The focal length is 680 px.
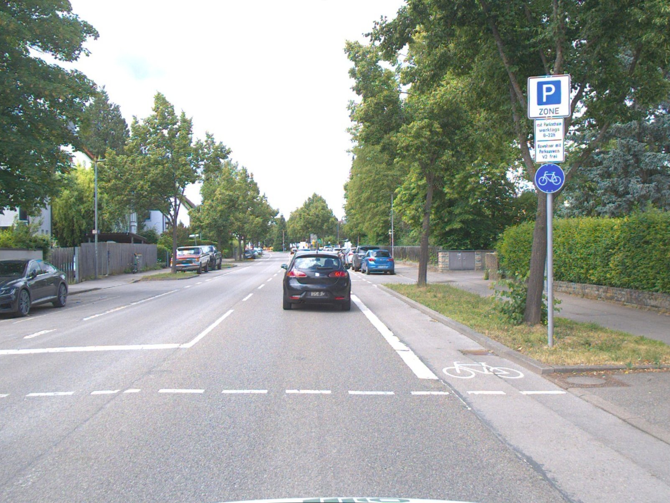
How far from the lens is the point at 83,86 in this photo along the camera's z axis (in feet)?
71.3

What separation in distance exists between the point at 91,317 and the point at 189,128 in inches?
1030

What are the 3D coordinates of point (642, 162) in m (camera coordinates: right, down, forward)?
(13.59, -3.77, 30.11)

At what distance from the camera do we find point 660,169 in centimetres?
3402

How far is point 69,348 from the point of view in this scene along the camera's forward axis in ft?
34.8

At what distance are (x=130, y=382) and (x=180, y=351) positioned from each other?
90.5 inches

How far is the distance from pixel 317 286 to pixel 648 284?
759 centimetres

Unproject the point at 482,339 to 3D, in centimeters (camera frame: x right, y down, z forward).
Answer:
(249, 141, 1145)

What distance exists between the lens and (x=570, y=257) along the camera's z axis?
20.1 meters

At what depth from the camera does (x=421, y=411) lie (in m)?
6.46

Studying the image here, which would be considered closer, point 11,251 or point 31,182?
point 31,182

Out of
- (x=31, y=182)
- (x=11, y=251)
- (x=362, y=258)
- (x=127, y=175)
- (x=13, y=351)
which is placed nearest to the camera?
(x=13, y=351)

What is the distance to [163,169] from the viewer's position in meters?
38.8

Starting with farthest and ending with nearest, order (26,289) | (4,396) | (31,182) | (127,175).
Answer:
(127,175) → (31,182) → (26,289) → (4,396)

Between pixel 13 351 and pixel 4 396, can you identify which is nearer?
pixel 4 396

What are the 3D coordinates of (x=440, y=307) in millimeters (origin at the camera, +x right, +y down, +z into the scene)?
(2677, 1364, 17188)

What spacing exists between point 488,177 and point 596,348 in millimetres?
30594

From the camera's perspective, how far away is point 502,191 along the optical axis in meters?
40.3

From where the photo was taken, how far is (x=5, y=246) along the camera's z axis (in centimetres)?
2764

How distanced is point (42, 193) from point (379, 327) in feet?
43.5

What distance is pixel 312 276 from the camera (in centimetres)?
1612

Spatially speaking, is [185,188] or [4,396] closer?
[4,396]

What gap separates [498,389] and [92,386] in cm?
455
